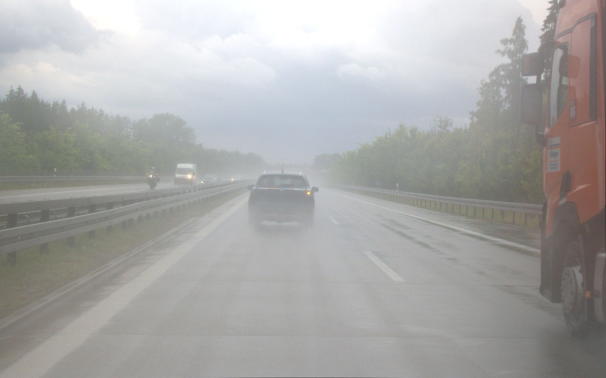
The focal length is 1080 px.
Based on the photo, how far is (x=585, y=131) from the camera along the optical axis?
979 cm

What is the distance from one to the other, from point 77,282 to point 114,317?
299cm

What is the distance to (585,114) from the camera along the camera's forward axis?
32.6ft

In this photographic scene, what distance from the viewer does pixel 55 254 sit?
16.8m

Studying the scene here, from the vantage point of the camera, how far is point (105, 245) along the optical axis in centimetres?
1990

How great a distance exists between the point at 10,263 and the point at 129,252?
4.96 metres

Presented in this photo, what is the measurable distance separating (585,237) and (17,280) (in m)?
7.28

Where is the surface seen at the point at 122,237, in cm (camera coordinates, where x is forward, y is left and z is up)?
(2194, 362, -106)

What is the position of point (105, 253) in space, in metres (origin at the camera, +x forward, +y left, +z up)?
(18.85, 3.41, -1.18)

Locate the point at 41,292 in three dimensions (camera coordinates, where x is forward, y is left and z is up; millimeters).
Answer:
(13137, 3155, -1294)

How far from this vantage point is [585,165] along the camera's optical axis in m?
9.91

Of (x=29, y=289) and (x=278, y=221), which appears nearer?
(x=29, y=289)

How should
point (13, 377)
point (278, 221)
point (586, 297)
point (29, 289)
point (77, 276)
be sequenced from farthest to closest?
point (278, 221)
point (77, 276)
point (29, 289)
point (586, 297)
point (13, 377)

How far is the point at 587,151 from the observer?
31.8 feet

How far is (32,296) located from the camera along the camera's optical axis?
1292 centimetres

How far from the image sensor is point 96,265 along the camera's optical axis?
55.9ft

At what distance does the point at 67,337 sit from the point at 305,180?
1733 cm

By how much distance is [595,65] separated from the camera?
956 cm

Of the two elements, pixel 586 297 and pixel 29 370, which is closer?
pixel 29 370

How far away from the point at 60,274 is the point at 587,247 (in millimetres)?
8260

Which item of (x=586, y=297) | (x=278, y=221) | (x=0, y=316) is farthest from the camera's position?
(x=278, y=221)

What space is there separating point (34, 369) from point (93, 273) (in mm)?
7201

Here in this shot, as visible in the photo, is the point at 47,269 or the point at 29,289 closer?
the point at 29,289
